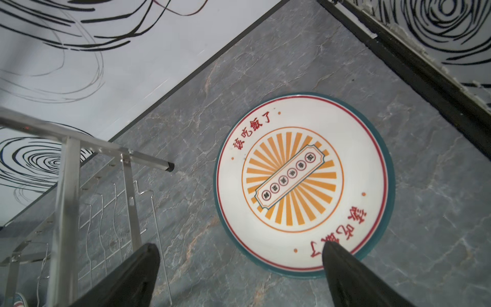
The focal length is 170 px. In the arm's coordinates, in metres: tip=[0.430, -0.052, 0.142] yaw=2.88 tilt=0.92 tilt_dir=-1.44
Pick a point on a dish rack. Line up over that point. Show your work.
Dish rack: at (75, 220)
Where the gripper would land: (286, 234)
Gap right in the image ≈ -0.143 m
Gap up in the image ≈ 0.016 m
Image right, in the arm's axes = (cos(yaw), sin(yaw)) = (cos(2.88), sin(2.88)) = (-0.966, 0.259)
Image up, in the arm's axes = (-sin(yaw), cos(yaw)) = (-0.259, -0.966)
Move = gap right × image right + gap up × image up = -0.143 × (-0.966, 0.259) + 0.016 × (-0.259, -0.966) = (0.134, -0.052) m
Goal = tip + move = (0.430, -0.052) + (0.134, -0.052) = (0.564, -0.104) m
Distance to move = √(0.134² + (-0.052)²) = 0.144 m
Lined up already (within 0.02 m)? 0.144 ≥ 0.02, so no
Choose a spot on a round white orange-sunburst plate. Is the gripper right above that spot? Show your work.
Round white orange-sunburst plate: at (304, 172)
Where the gripper would land: (286, 234)
Gap right in the image ≈ 0.029 m
Gap up in the image ≈ 0.066 m
Image right, in the arm's axes = (cos(yaw), sin(yaw)) = (cos(2.88), sin(2.88)) = (-0.966, 0.259)
Image up, in the arm's axes = (-sin(yaw), cos(yaw)) = (-0.259, -0.966)
Move = gap right × image right + gap up × image up = 0.029 × (-0.966, 0.259) + 0.066 × (-0.259, -0.966) = (-0.045, -0.056) m
Goal = tip + move = (0.430, -0.052) + (-0.045, -0.056) = (0.385, -0.108) m
Distance to move = √((-0.045)² + (-0.056)²) = 0.072 m
Lined up (within 0.02 m)? 0.072 ≥ 0.02, so no
